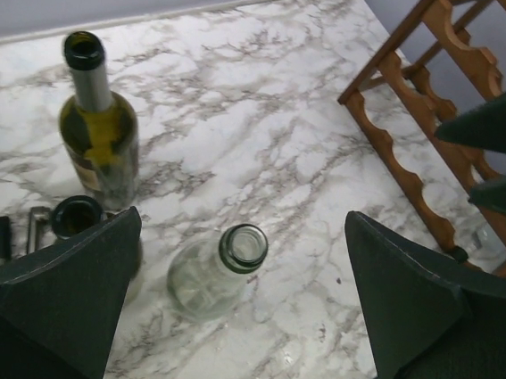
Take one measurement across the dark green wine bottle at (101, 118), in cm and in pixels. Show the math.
Real size ~ 6.9 cm
Opposite edges: (62, 134), (131, 107)
Apparent size = sqrt((131 - 62)**2 + (134 - 107)**2) = 74 px
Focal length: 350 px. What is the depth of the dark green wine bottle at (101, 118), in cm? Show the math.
Distance = focal length * real size / apparent size = 350 * 6.9 / 74 = 32.6 cm
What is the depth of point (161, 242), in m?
0.496
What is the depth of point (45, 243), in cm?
45.2
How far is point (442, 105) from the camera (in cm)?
75.3
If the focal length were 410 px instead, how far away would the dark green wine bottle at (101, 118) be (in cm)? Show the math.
Distance = focal length * real size / apparent size = 410 * 6.9 / 74 = 38.2 cm
